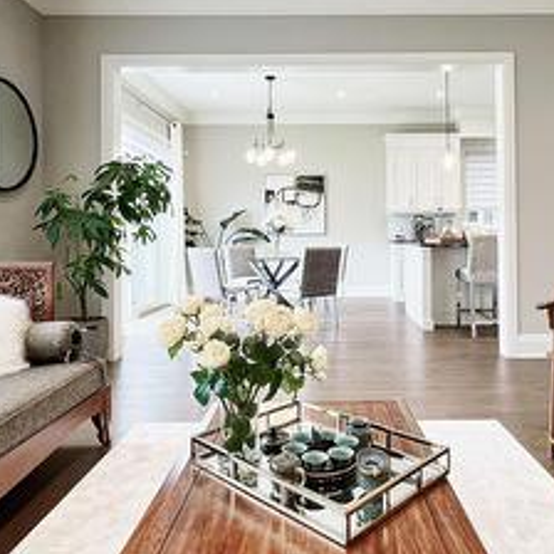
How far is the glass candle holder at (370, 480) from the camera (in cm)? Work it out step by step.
Edge pixels: (374, 448), (372, 521)
Physical size ≈ 18.4 cm
Size in the image = sqrt((374 - 372)^2 + (521 - 448)^2) = 73 px
Focal length ≈ 520 px
Depth = focal length * physical size / size in the image = 520 * 18.4 / 73 = 131.1 cm
